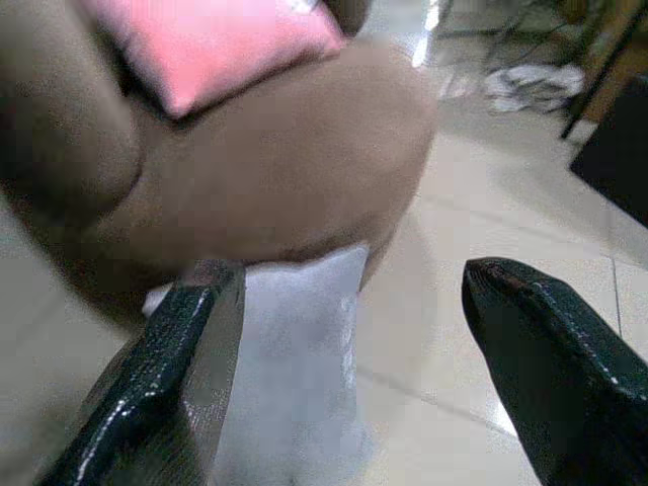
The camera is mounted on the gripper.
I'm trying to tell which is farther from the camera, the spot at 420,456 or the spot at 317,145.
The spot at 420,456 is further away.
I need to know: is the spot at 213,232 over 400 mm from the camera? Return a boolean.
true
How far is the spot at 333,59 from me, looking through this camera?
Somewhere near 762 mm.
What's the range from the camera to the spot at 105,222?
It's roughly 511 mm from the lens.
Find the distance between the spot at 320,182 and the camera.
Roughly 549 mm.
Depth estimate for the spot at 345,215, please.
It's roughly 551 mm from the lens.
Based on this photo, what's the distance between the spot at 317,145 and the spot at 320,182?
It comes to 66 mm.
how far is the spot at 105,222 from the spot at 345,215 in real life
Around 302 mm.
